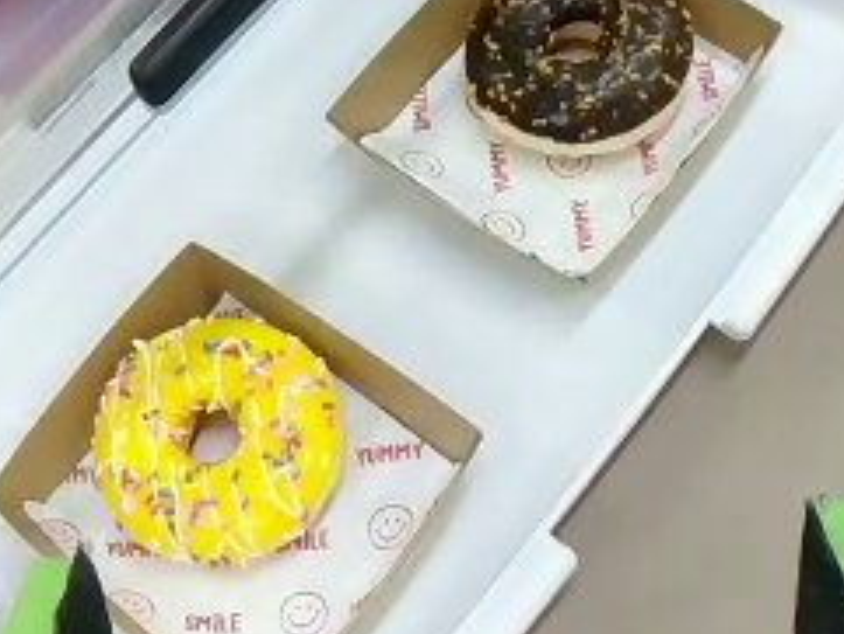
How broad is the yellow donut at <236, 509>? Something like 92mm.
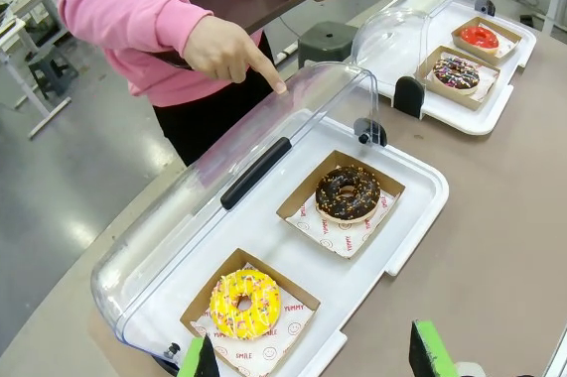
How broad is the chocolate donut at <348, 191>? Something like 91mm.
